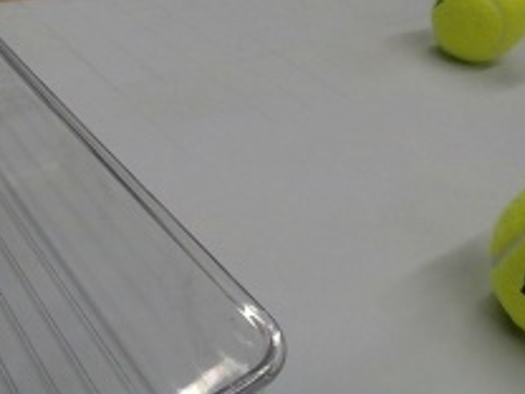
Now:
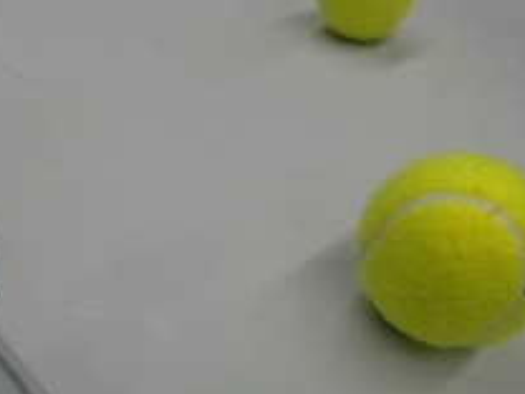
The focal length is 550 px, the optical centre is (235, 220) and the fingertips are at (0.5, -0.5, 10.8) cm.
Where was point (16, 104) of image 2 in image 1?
[151, 96]
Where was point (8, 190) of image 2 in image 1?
[151, 172]
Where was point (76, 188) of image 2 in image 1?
[211, 175]
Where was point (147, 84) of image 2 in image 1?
[268, 87]
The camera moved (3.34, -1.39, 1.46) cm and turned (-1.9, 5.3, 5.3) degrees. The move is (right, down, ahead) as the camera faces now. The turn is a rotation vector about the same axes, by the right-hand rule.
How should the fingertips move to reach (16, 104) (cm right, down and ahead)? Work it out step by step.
In image 1: (151, 96)
Lens distortion: small
Corrected for the turn = (151, 96) rotated by (1.9, -5.3, -5.3) degrees = (85, 85)
Parallax in x = 85 - 16 = 69 px
Pixels from centre = 85 - 235 = -150 px
Depth = (focal length * move right - pixels from centre * move ahead) / parallax = (550 * 3.34 - (-150) * 1.46) / 69 = (1837 - (-219)) / 69 = 2056 / 69 = 29.8 cm
Right of the camera = (x - centre x) * depth / focal length = (16 - 235) * 29.8 / 550 = -11.9 cm
Down from the camera = (y - centre y) * depth / focal length = (104 - 220) * 29.8 / 550 = -6.3 cm
From the fingertips = (right, down, depth) - fingertips = (-11.9, -6.3, 29.8) - (0.5, -0.5, 10.8) = (-12.4, -5.8, 19.0) cm
Would closing now pinch that exact spot? no
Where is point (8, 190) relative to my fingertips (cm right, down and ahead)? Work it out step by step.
In image 1: (151, 172)
Lens distortion: small
Corrected for the turn = (151, 172) rotated by (1.9, -5.3, -5.3) degrees = (93, 163)
Parallax in x = 93 - 8 = 85 px
Pixels from centre = 93 - 235 = -142 px
Depth = (focal length * move right - pixels from centre * move ahead) / parallax = (550 * 3.34 - (-142) * 1.46) / 85 = (1837 - (-207.32)) / 85 = 2044.32 / 85 = 24.1 cm
Right of the camera = (x - centre x) * depth / focal length = (8 - 235) * 24.1 / 550 = -9.9 cm
Down from the camera = (y - centre y) * depth / focal length = (190 - 220) * 24.1 / 550 = -1.3 cm
From the fingertips = (right, down, depth) - fingertips = (-9.9, -1.3, 24.1) - (0.5, -0.5, 10.8) = (-10.4, -0.8, 13.3) cm
Would closing now pinch that exact spot? no
